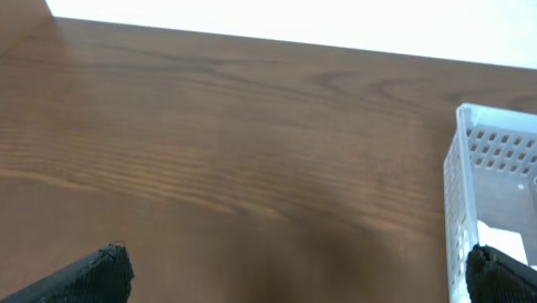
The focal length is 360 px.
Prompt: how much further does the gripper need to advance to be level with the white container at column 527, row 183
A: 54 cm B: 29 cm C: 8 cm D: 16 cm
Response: B

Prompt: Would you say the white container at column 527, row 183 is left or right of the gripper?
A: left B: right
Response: B

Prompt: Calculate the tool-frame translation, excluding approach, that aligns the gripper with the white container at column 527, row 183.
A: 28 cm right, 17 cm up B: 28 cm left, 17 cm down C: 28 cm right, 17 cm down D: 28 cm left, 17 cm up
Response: C

